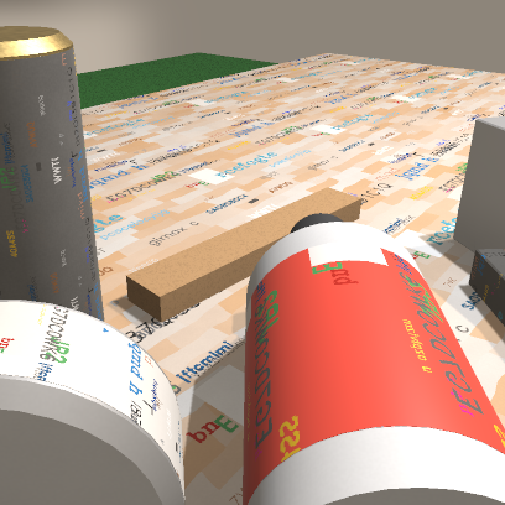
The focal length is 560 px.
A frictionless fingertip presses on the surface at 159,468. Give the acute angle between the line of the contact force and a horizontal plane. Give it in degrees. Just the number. 16
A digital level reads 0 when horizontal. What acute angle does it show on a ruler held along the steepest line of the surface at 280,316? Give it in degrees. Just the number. 45
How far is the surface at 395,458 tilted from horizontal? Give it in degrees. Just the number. 8
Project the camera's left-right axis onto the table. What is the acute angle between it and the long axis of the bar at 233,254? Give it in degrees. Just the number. 47
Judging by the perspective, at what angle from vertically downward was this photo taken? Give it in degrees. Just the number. 61
